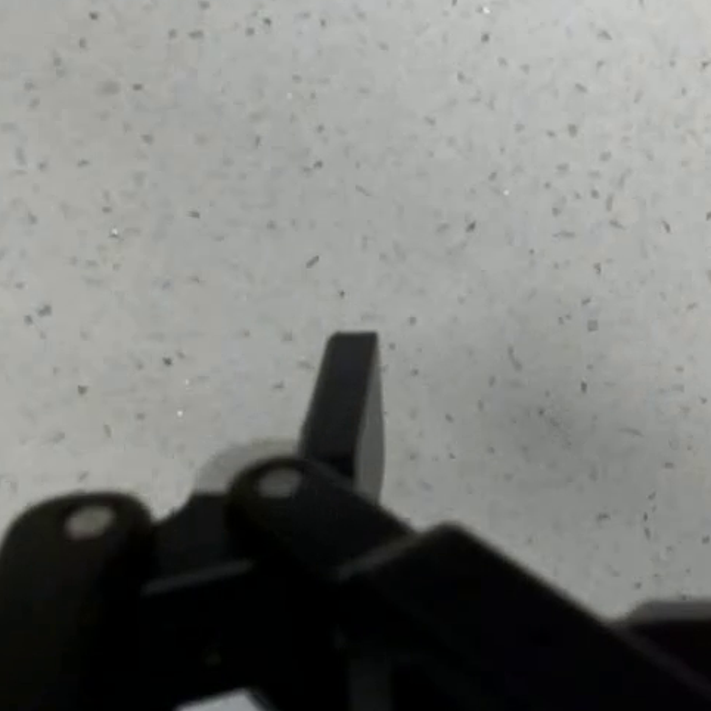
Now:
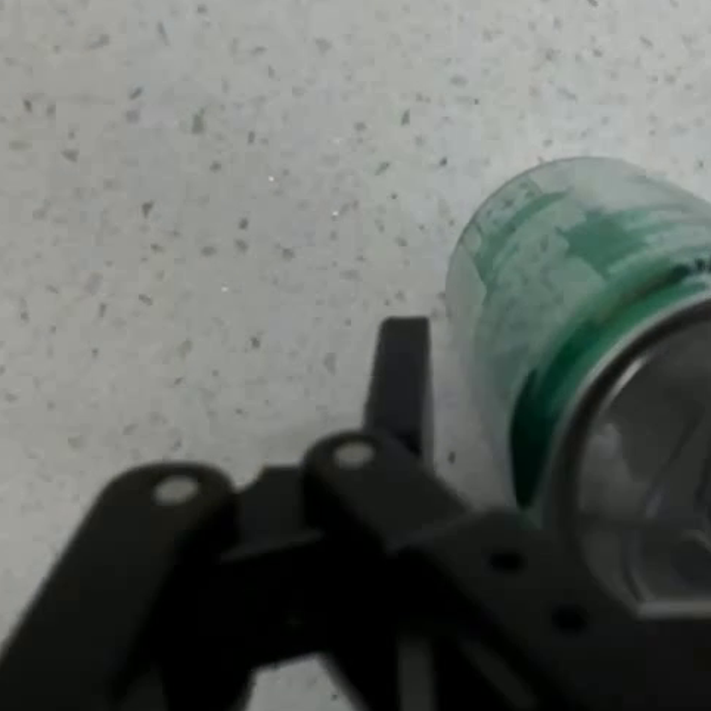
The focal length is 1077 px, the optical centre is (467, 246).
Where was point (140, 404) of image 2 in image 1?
hidden
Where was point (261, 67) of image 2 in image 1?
[185, 460]
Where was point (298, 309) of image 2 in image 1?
hidden
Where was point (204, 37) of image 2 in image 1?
[141, 437]
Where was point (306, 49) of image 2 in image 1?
[221, 448]
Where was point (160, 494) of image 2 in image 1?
on the gripper
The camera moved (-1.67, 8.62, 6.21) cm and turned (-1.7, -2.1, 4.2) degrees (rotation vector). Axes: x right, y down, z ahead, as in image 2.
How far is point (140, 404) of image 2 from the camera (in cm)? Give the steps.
Same point in image 1: hidden, so can't triangulate
Depth by eye ≈ 22.4 cm
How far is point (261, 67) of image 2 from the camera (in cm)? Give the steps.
Same point in image 1: (185, 460)
Lens distortion: small
Corrected for the turn = (185, 460) rotated by (1.7, 2.1, -4.2) degrees = (243, 444)
Disparity in y = 444 − 67 = 377 px
Pixels from centre = 444 − 246 = 198 px
Depth = (focal length × move down − pixels from centre × move ahead) ÷ disparity = (1077 × 8.62 − 198 × 6.21) ÷ 377 = (9283.74 − 1229.58) ÷ 377 = 8054.16 ÷ 377 = 21.4 cm
